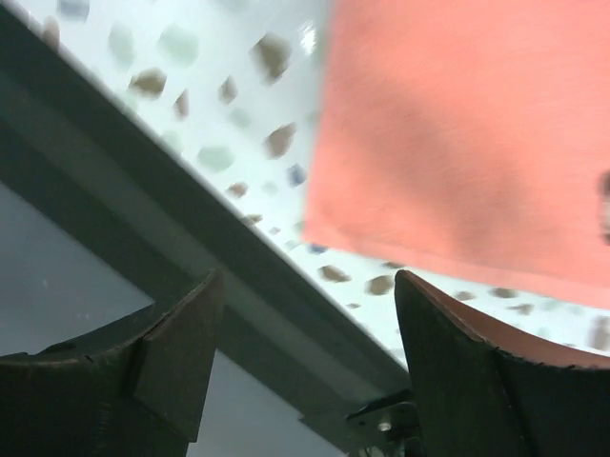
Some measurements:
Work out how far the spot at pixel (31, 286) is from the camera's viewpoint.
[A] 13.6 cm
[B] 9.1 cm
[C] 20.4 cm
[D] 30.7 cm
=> [D] 30.7 cm
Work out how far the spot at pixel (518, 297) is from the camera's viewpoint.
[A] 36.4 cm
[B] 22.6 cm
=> [B] 22.6 cm
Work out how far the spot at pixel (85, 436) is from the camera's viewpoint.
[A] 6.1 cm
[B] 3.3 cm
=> [A] 6.1 cm
